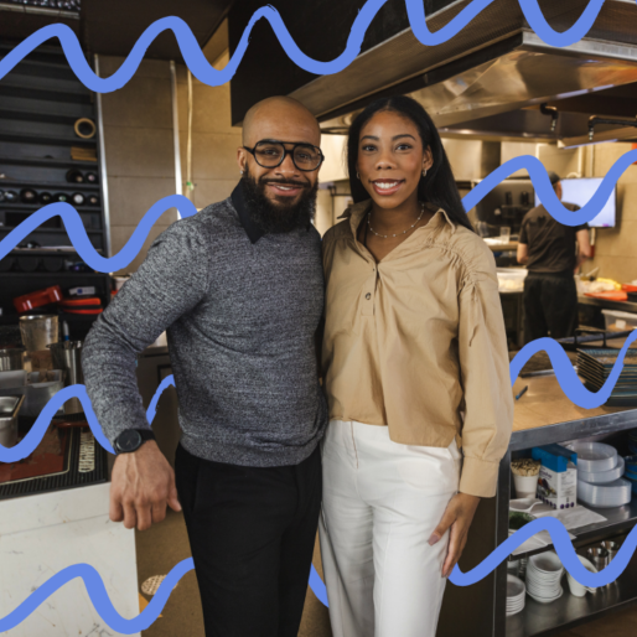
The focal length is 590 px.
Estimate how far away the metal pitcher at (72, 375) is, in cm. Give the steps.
Opposite edges: (66, 340), (68, 413)
Real size ≈ 27.2 cm
Size in pixels = √((68 − 66)² + (413 − 340)²) = 73 px
Distance = focal length × real size ÷ size in pixels = 590 × 27.2 ÷ 73 = 219.8 cm
